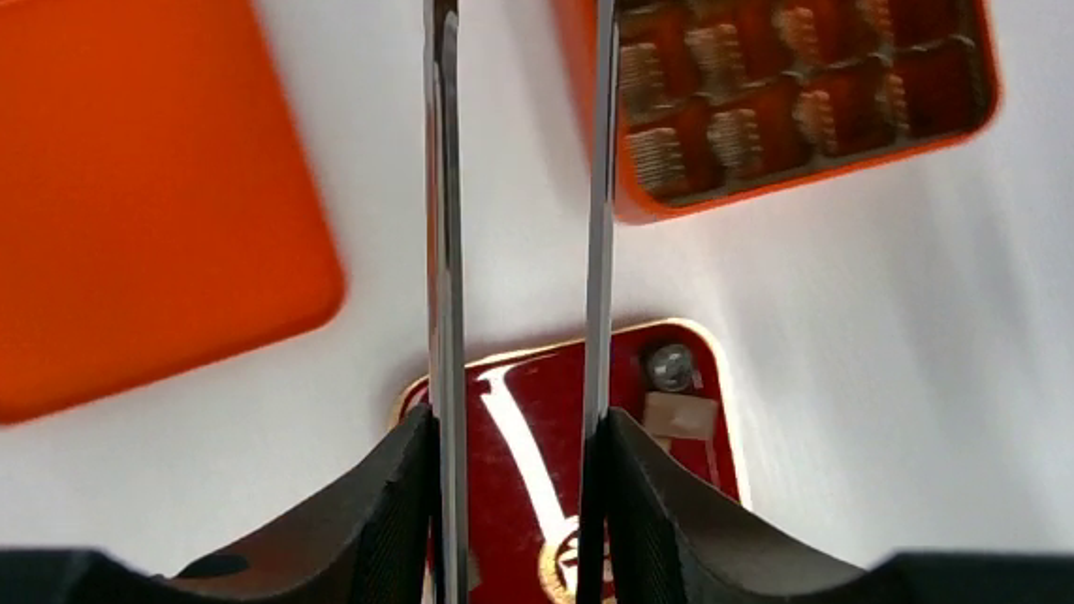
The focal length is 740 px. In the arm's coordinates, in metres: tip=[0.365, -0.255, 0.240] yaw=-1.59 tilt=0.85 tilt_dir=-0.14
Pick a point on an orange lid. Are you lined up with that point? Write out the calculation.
Orange lid: pixel (128, 230)
Spot straight below the gripper: (461, 362)
Error right in the picture: about -0.154 m
Error up in the picture: about 0.064 m
Picture right, in the arm's axes = (cos(yaw), sin(yaw)) = (cos(-1.59), sin(-1.59)) = (-0.019, -1.000)
Picture up, in the arm's axes = (-sin(yaw), cos(yaw)) = (1.000, -0.019)
Move = error right * picture right + error up * picture up = -0.154 * (-0.019, -1.000) + 0.064 * (1.000, -0.019) = (0.067, 0.153) m
Goal = tip + move = (0.365, -0.255) + (0.067, 0.153) = (0.432, -0.102) m
Distance to move = sqrt(0.067^2 + 0.153^2) = 0.167 m
Lined up (within 0.02 m)? 0.167 >= 0.02, so no
